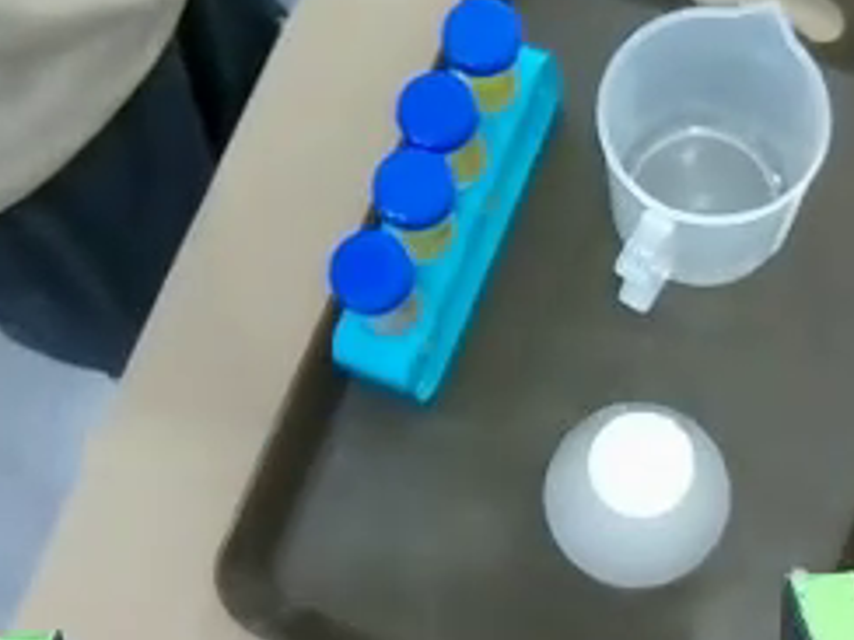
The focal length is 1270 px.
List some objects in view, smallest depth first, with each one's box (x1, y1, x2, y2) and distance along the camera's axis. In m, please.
1. blue test tube rack: [332, 45, 560, 402], 0.563 m
2. clear plastic beaker: [595, 3, 833, 311], 0.596 m

